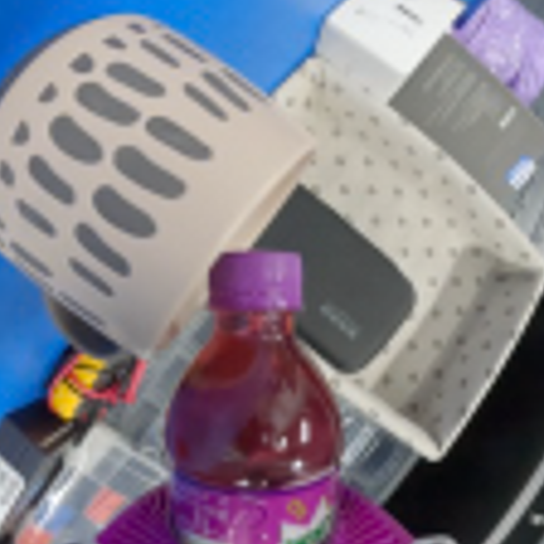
[request] the depth at the white perforated cup-like container near [119, 148] in cm?
[reply] 9.5 centimetres
[request] Distance between the purple box near [507, 60] and the plastic bottle near [250, 449] please
(in cm)
[reply] 58.2 centimetres
[request] Now find how far pixel [21, 201] is from the white box-like block near [386, 182]. (in cm)
[reply] 42.3 centimetres
[request] Depth of the white box-like block near [386, 182] from the viewer in cm?
[reply] 46.5 centimetres
[request] Give me the direct distance from pixel [245, 473] to the white perforated cup-like container near [119, 148]. (in cm)
[reply] 8.6 centimetres
